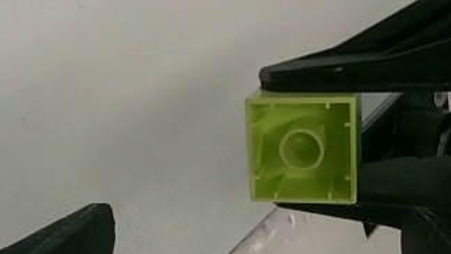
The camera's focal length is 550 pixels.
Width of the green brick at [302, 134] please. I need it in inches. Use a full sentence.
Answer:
The physical width of the green brick at [302, 134] comes out to 1.2 in.
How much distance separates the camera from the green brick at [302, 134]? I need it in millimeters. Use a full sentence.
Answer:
The green brick at [302, 134] sits 161 mm from the camera.
